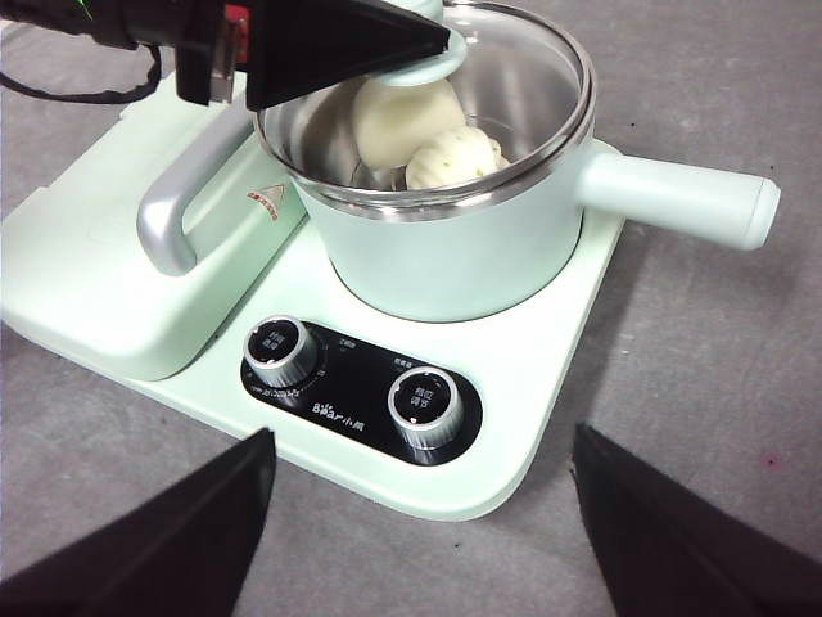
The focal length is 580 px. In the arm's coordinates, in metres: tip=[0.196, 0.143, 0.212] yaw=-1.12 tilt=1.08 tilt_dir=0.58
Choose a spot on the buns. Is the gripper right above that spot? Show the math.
Buns: pixel (424, 135)
Spot straight below the gripper: below the image
Error right in the image ≈ -0.016 m
Error up in the image ≈ 0.218 m
Image right, in the arm's axes = (cos(yaw), sin(yaw)) = (cos(-1.12), sin(-1.12)) = (0.436, -0.900)
Image up, in the arm's axes = (-sin(yaw), cos(yaw)) = (0.900, 0.436)
Move = error right × image right + error up × image up = -0.016 × (0.436, -0.900) + 0.218 × (0.900, 0.436) = (0.189, 0.109) m
Goal = tip + move = (0.196, 0.143) + (0.189, 0.109) = (0.385, 0.252) m
Distance to move = √(0.189² + 0.109²) = 0.218 m
Lined up (within 0.02 m)? 0.218 ≥ 0.02, so no
